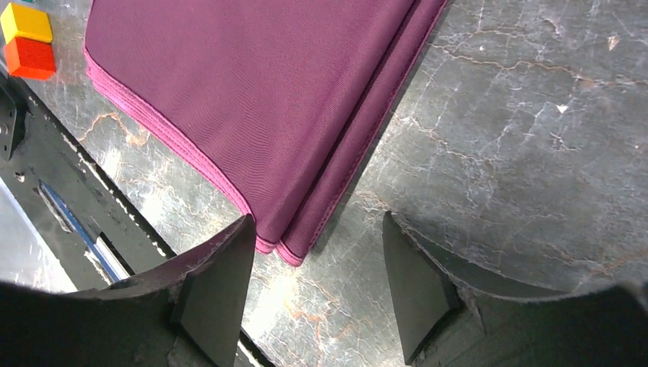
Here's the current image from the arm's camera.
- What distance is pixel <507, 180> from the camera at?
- I'd say 12.8 cm.
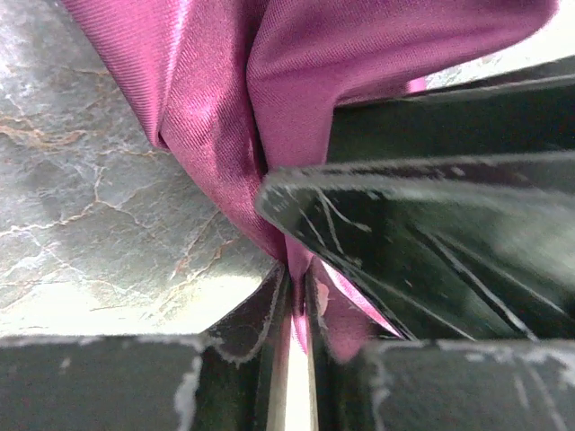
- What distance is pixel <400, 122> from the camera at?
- I'd say 9.3 cm.
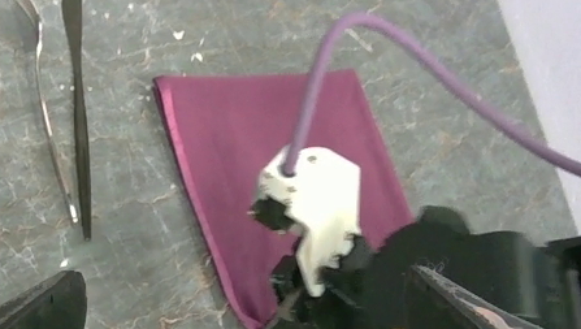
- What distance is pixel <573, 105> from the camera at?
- I'd say 86.4 cm.
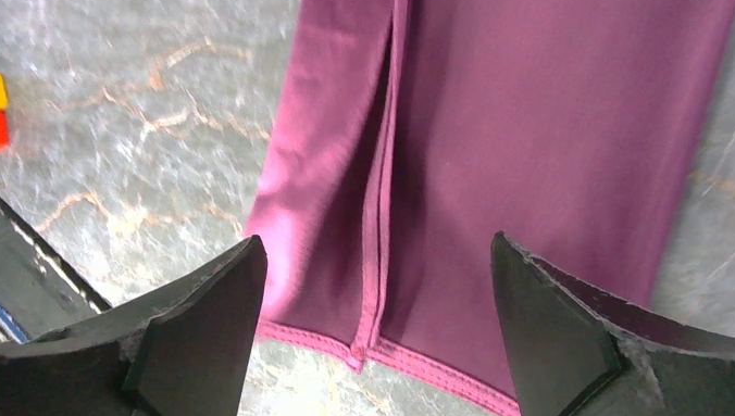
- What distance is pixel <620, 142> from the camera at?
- I'd say 16.6 cm.
